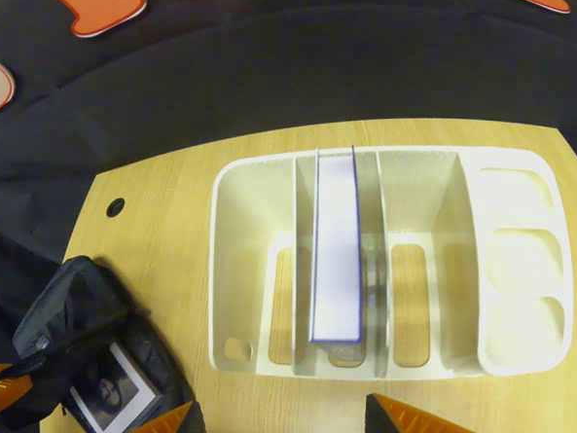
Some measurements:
From the camera, how far is pixel (414, 159) (inches)? -> 11.7 inches
Can you see whether pixel (215, 239) or pixel (147, 381) is farther from the camera? -> Pixel (147, 381)
Camera-to-pixel (204, 288) range (inches)? -> 18.7 inches
Check whether pixel (194, 410) lies at a greater depth than pixel (31, 211). True or false? -> False
Is pixel (163, 350) in excess of 9 inches from the lens? True or false? -> True
How much is the distance from pixel (194, 410) to pixel (204, 288) (inches)? -> 14.6 inches
How far apart, point to point, are pixel (163, 350) and pixel (215, 239) (inches)? -> 9.8 inches
